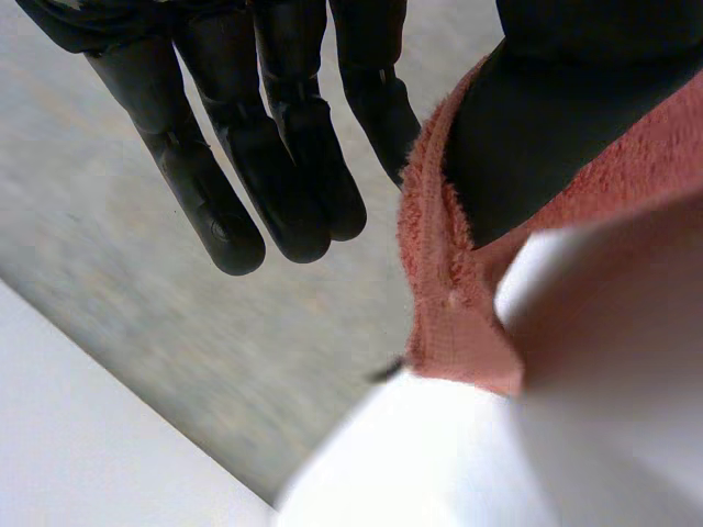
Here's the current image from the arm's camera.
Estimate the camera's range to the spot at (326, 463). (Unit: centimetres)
56.8 centimetres
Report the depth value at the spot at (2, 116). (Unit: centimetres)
56.9 centimetres
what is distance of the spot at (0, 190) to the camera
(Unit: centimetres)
57.3 centimetres
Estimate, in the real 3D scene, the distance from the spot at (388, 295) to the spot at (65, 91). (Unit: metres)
0.520 metres
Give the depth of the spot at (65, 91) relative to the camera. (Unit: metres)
0.574 metres
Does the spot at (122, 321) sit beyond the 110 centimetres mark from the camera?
nope
